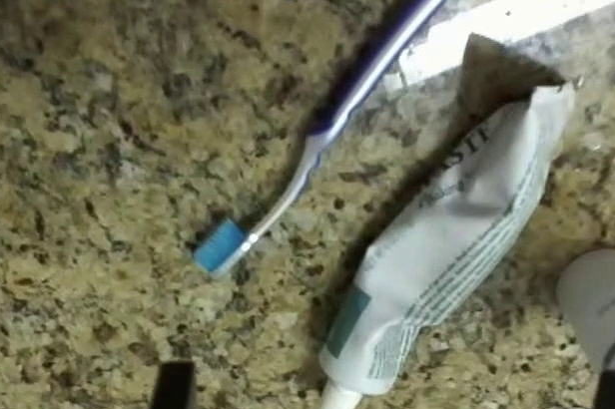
Q: If the robot kept only the left half of the image, would the crumpled toothpaste tube still be visible?
A: no
Q: To slip past the crumpled toothpaste tube without contact, should the gripper travel along the right or left part of the frame?
A: left
